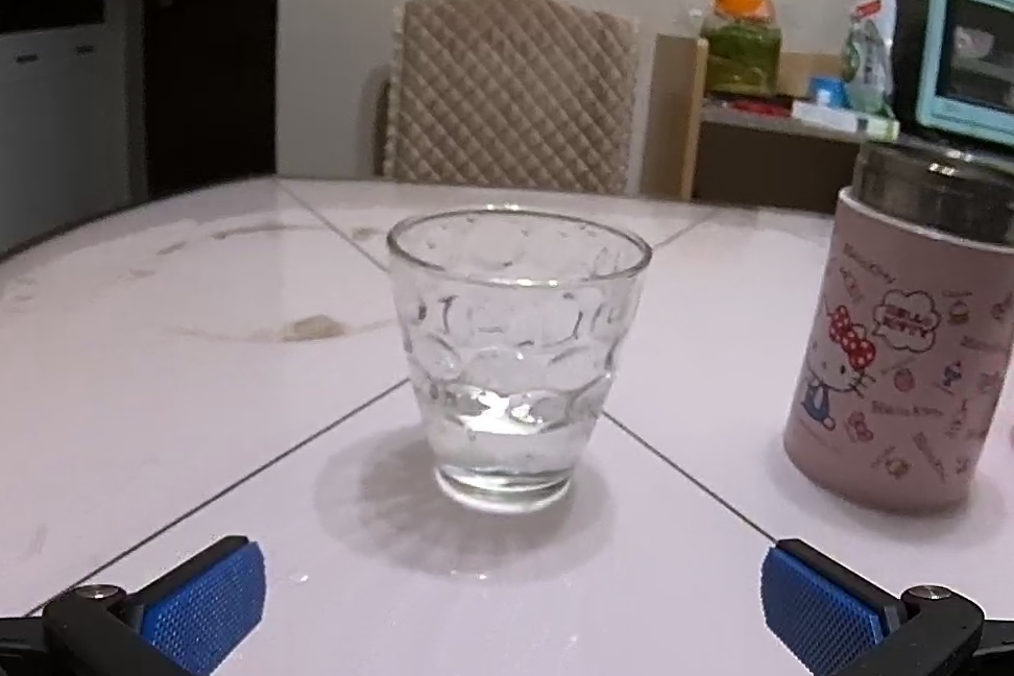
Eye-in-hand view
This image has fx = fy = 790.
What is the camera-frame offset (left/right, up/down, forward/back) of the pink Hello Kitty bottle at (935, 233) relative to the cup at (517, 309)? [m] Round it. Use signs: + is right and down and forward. (0.14, -0.03, 0.01)
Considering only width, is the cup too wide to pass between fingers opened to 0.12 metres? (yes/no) No
